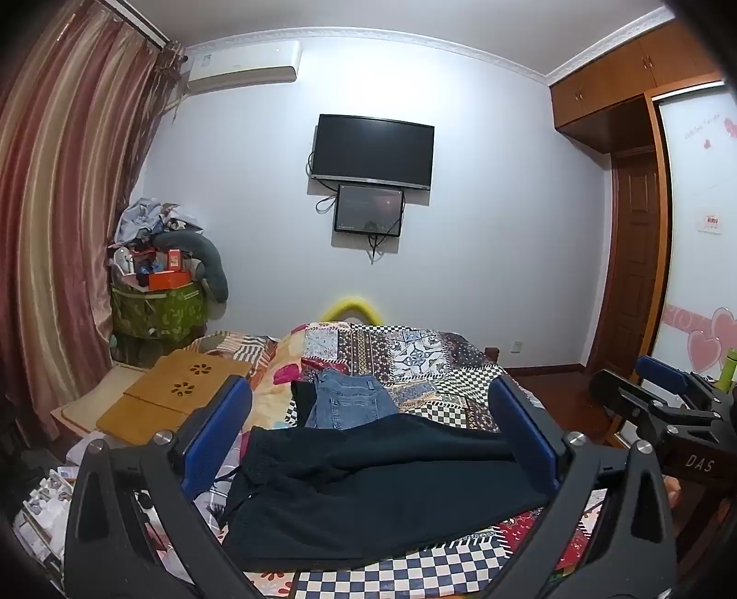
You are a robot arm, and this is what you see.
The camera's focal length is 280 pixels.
jeans position in the image	(349, 401)
pixel (547, 383) depth value (cm)	187
estimated depth of the pants @ (368, 483) (cm)	36
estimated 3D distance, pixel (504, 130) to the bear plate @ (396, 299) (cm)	can't see any bear plate
